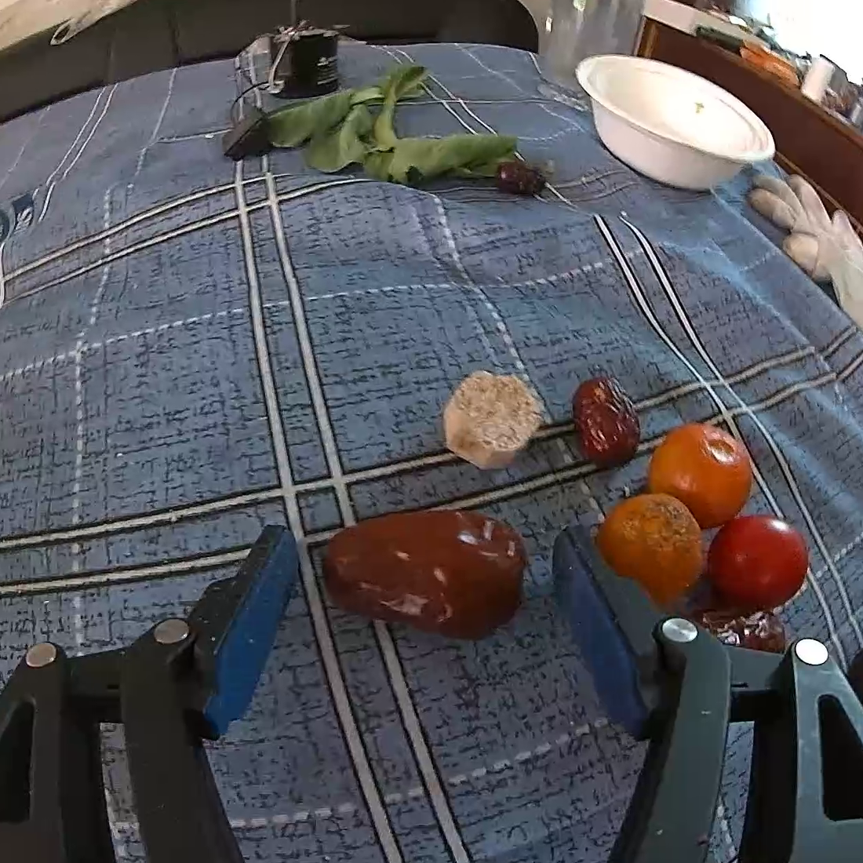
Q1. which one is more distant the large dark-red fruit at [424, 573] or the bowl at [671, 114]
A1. the bowl

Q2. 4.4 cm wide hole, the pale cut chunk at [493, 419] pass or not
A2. yes

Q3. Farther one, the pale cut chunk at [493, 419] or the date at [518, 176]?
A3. the date

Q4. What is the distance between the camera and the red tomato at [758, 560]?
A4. 10.3 cm

